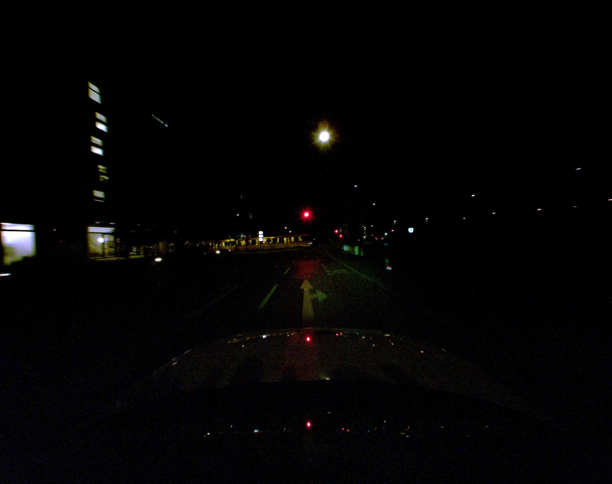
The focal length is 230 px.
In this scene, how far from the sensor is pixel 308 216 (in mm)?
37001

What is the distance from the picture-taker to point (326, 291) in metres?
7.06

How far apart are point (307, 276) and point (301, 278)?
0.51 metres

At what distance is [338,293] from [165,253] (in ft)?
94.4

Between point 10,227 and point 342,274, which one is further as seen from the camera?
point 10,227

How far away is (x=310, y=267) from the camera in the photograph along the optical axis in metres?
13.8

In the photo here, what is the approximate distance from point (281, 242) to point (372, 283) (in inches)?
1906

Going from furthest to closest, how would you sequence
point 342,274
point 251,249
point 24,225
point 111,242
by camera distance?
point 251,249, point 111,242, point 24,225, point 342,274

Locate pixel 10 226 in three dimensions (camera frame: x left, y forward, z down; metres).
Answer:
(26.70, 20.39, -1.26)

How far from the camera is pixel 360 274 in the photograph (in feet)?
33.6

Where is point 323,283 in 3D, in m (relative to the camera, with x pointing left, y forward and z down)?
(-0.49, 8.52, 1.55)

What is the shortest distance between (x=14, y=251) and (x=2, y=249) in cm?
118

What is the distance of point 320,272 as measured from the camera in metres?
11.5

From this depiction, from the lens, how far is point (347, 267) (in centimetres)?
1296

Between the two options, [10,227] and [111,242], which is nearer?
[10,227]

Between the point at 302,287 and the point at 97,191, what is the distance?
29.0 m

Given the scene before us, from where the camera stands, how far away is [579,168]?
37.9 meters

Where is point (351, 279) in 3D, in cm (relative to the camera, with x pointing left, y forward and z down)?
(-165, 907, 152)

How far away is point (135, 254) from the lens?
29.3 meters

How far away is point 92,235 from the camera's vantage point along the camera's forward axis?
78.8 ft

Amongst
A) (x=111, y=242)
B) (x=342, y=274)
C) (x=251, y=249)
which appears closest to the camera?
(x=342, y=274)

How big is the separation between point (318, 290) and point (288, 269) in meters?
6.03
